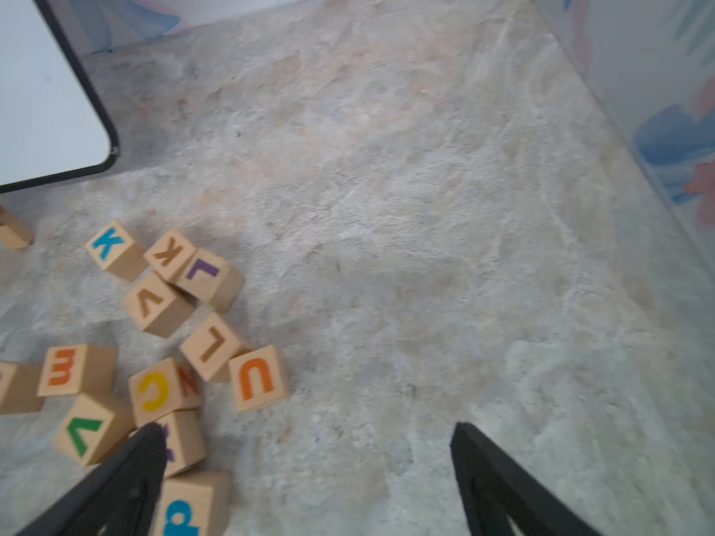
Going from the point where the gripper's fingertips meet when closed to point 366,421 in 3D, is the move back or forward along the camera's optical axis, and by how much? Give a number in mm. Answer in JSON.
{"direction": "forward", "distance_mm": 100}

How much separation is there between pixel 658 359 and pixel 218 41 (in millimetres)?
461

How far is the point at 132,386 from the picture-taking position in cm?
16.9

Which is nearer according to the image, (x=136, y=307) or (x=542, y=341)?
(x=136, y=307)

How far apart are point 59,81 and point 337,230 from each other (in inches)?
8.06

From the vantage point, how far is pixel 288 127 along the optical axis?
27.8cm

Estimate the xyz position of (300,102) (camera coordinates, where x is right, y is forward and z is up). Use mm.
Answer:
(-57, 289, 151)

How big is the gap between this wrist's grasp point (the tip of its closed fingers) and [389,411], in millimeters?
113

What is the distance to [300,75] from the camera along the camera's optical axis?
30.1cm

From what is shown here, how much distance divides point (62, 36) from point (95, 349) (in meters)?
0.184

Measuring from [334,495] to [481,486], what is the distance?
0.127m

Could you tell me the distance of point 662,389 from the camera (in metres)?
0.207

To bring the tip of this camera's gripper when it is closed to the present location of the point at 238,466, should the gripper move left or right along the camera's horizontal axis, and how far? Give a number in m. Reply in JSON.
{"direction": "left", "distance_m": 0.063}

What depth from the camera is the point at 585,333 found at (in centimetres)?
21.7

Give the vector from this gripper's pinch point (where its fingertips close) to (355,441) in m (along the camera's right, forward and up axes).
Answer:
(0.011, 0.096, -0.051)

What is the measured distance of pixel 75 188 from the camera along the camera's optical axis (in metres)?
0.254

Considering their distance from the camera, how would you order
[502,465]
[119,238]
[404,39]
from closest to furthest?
[502,465]
[119,238]
[404,39]

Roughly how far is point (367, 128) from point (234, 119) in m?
0.130

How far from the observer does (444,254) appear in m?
0.235

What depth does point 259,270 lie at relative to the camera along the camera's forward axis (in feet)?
0.750

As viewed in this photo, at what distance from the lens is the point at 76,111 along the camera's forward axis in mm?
176

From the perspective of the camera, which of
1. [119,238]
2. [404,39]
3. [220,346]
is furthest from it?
[404,39]

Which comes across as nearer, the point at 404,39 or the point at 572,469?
the point at 572,469

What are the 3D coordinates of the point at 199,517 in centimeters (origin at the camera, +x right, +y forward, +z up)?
(-8.3, 14.7, -12.2)

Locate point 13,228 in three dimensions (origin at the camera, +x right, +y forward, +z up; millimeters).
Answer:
(-298, 220, 32)

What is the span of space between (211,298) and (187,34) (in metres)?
0.326

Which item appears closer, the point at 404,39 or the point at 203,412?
the point at 203,412
